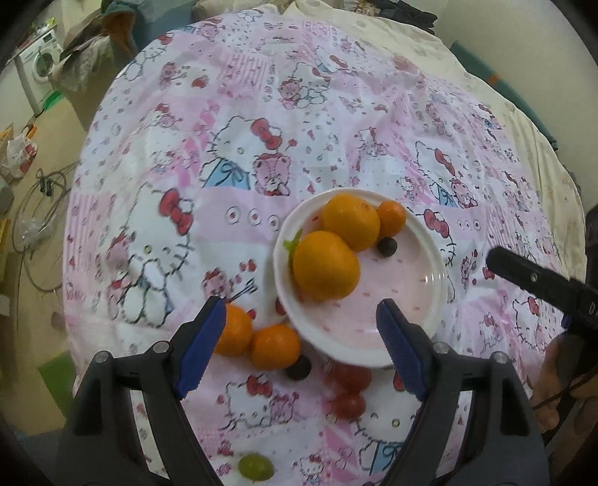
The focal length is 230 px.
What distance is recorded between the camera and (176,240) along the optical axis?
7.60 inches

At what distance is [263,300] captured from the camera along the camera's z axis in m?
0.203

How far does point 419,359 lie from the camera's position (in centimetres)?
6.6

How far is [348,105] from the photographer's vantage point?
0.349m

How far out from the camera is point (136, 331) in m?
0.150

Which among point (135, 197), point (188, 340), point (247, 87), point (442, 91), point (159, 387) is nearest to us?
point (159, 387)

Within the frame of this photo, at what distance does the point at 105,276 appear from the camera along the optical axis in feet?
0.543

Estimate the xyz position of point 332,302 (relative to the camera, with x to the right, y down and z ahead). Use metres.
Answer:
(0.032, 0.063, 0.224)

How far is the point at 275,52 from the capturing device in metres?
0.359

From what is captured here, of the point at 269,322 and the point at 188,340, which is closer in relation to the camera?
the point at 188,340

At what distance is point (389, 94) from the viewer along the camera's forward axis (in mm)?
388

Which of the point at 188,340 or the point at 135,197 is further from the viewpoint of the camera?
the point at 135,197

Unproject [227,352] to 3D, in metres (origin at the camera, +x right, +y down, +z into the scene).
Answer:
(-0.057, 0.088, 0.158)

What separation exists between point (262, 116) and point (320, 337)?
291 millimetres

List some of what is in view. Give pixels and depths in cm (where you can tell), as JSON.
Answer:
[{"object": "green grape", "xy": [255, 466]}, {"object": "patterned bedsheet", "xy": [262, 123], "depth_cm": 28.5}, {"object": "dark grape", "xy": [298, 368], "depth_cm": 17.9}, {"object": "plate", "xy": [430, 295], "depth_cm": 23.0}]

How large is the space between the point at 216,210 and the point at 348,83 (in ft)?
1.232

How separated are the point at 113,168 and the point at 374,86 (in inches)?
19.36

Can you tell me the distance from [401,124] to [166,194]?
1.330ft
